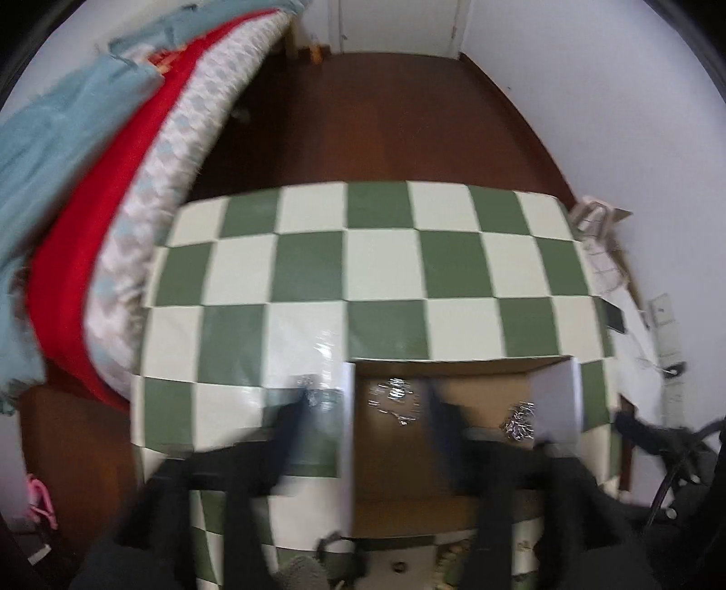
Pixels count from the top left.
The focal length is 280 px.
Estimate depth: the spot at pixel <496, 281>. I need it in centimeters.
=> It's roughly 27.3 cm from the lens.
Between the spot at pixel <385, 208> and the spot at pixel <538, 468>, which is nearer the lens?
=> The spot at pixel <538, 468> is nearer.
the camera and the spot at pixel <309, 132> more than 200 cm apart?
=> No.
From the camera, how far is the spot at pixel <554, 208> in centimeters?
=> Somewhere near 31.5 cm.
